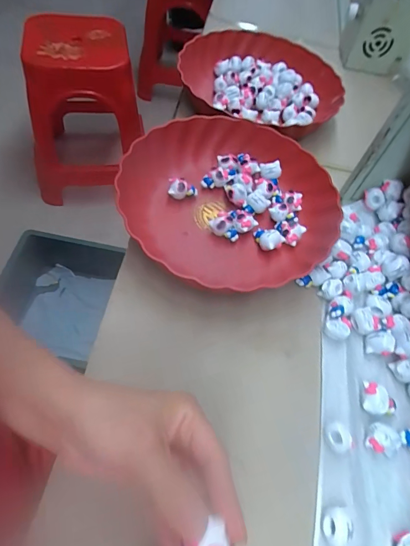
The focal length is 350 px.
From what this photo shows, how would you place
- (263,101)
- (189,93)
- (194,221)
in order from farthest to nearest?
1. (263,101)
2. (189,93)
3. (194,221)

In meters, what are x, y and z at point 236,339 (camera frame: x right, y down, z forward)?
(0.032, 0.068, 0.359)

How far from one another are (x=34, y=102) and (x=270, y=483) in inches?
50.37

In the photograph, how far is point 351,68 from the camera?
0.646 metres

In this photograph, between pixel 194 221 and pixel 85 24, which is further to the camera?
pixel 85 24

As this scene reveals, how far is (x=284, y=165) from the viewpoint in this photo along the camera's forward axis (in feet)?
1.501

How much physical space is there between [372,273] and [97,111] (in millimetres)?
1358

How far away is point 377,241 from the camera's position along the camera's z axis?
393 millimetres

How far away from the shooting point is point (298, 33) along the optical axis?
3.040ft

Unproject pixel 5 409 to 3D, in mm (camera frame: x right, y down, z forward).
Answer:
(-133, 91, 234)

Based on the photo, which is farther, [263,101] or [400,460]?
[263,101]

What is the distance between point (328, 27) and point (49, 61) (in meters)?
0.759

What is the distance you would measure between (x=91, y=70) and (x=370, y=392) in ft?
3.426

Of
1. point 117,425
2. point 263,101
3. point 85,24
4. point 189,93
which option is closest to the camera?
point 117,425

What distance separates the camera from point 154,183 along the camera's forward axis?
0.423 metres

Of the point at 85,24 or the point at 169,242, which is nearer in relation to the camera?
the point at 169,242

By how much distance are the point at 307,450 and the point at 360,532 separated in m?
0.085

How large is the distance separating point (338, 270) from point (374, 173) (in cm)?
13.1

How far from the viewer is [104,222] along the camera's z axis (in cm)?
130.6

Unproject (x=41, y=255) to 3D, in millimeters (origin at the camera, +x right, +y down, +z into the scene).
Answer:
(-502, -55, 1077)

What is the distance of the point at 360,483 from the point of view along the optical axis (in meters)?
0.291

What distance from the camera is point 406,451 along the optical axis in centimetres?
30.0

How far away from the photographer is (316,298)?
383 millimetres
